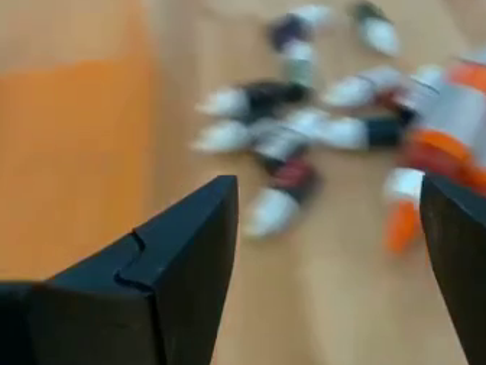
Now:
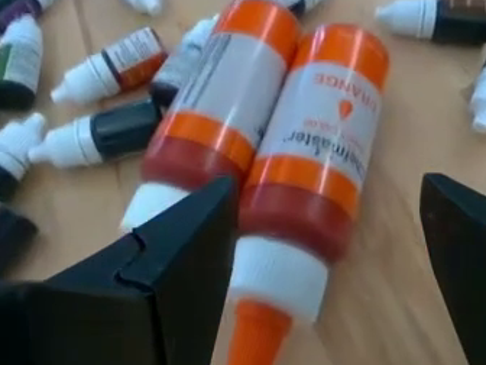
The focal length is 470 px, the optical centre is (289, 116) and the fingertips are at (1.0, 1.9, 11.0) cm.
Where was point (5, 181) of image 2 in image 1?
[305, 148]
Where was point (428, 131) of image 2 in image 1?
out of view
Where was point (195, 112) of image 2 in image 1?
[444, 132]
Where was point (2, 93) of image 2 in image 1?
[299, 92]
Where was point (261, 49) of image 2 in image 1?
[485, 101]
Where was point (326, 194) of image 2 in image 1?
out of view
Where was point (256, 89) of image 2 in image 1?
[481, 125]
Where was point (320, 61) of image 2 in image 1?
out of view
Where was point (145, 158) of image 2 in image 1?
[402, 153]
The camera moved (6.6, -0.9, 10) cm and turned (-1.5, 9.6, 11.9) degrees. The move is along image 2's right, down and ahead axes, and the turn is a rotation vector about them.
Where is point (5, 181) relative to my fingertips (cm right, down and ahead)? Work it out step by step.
Same point in image 1: (305, 148)
Lens distortion: small
Without the rotation = (305, 148) rotated by (1.5, -9.6, -11.9) degrees = (232, 140)
Parallax in x = 232 − 5 = 227 px
Pixels from centre = 232 − 289 = -57 px
Depth = (focal length × move right − pixels from centre × move ahead) / parallax = (470 × 6.6 − (-57) × 10) / 227 = (3102 − (-570)) / 227 = 3672 / 227 = 16.2 cm
Right of the camera = (x − centre x) × depth / focal length = (5 − 289) × 16.2 / 470 = -9.8 cm
Down from the camera = (y − centre y) × depth / focal length = (181 − 116) × 16.2 / 470 = 2.2 cm
Offset = (right, down, depth) − fingertips = (-9.8, 2.2, 16.2) − (1.0, 1.9, 11.0) = (-10.8, 0.3, 5.2) cm
Between the fingers? no
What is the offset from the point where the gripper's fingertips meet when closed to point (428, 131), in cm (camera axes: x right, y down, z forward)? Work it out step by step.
Same point in image 1: out of view, so can't triangulate
Estimated depth ≈ 17.7 cm
Right of the camera = (x − centre x) × depth / focal length = (428 − 289) × 17.7 / 470 = 5.2 cm
Down from the camera = (y − centre y) × depth / focal length = (131 − 116) × 17.7 / 470 = 0.6 cm
Offset = (right, down, depth) − fingertips = (5.2, 0.6, 17.7) − (1.0, 1.9, 11.0) = (4.2, -1.3, 6.7) cm
Between the fingers? no
